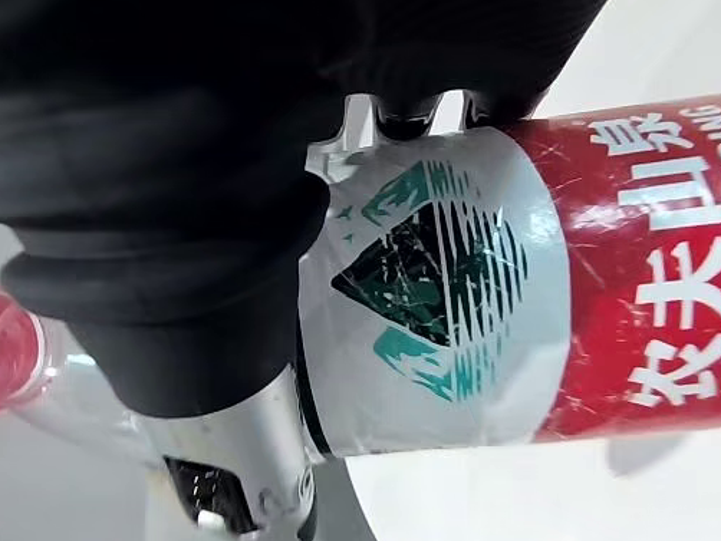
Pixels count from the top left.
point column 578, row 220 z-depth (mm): 74
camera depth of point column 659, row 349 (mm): 74
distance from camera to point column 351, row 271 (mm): 76
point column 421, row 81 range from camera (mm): 74
